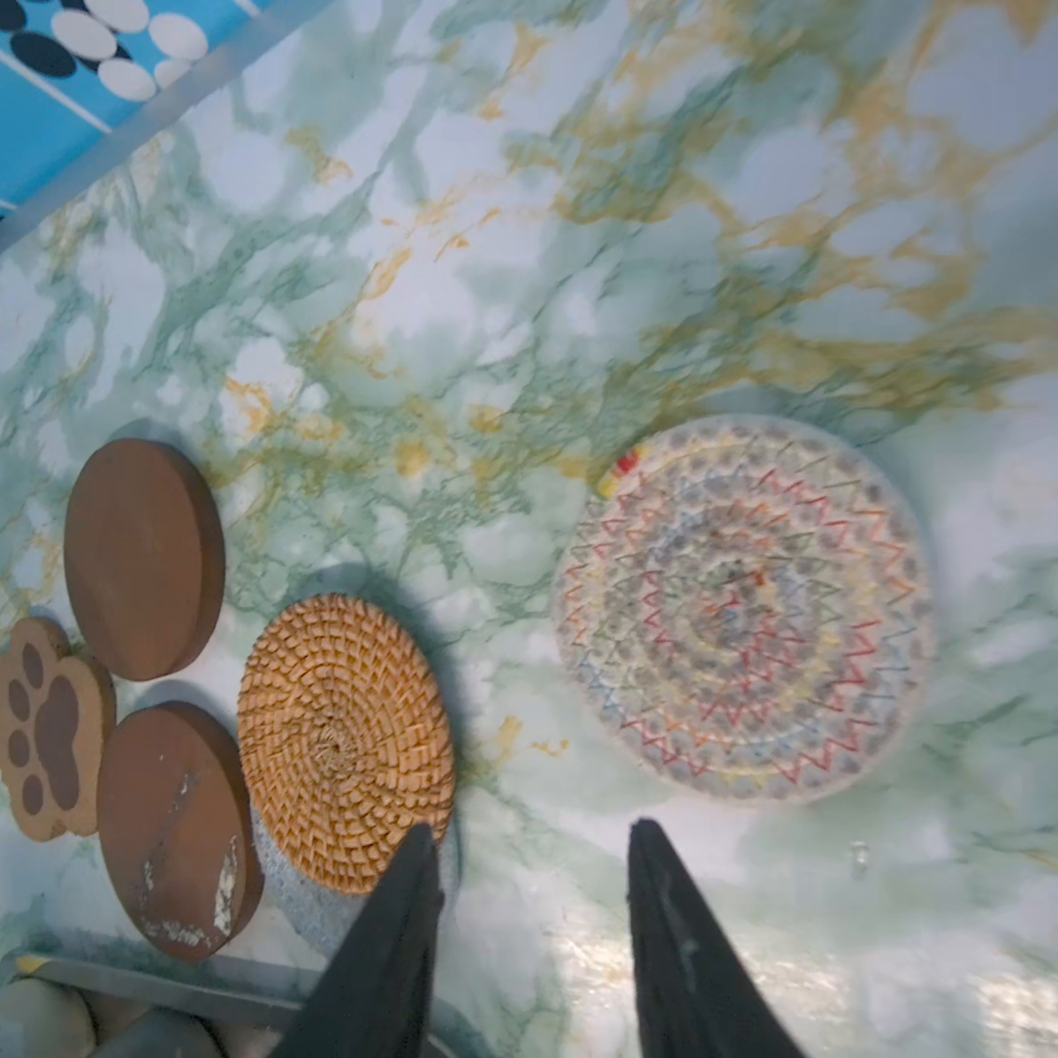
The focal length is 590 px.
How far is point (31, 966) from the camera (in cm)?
33.1
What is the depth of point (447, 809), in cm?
20.8
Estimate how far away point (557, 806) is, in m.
0.20
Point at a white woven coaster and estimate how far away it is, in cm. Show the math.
Location: (746, 606)
Endpoints: (657, 772), (844, 444)
Size in pixels = √((844 - 657)² + (772 - 444)²) = 378 px
True size ≈ 10.4 cm
Depth = focal length × true size / size in pixels = 590 × 10.4 / 378 = 16.2 cm
